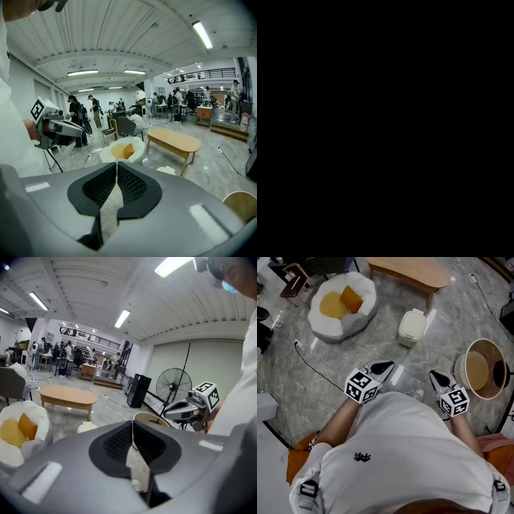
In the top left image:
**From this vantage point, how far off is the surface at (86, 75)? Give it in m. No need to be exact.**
Approx. 2.9 m

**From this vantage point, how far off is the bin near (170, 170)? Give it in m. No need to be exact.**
Approx. 0.7 m

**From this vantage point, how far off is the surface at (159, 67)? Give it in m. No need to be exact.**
Approx. 3.2 m

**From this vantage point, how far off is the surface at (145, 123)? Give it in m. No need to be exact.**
Approx. 3.7 m

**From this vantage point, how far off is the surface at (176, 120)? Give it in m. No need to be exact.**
Approx. 3.3 m

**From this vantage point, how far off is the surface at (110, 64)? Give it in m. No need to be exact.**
Approx. 2.6 m

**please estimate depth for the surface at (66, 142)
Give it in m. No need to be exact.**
Approx. 0.2 m

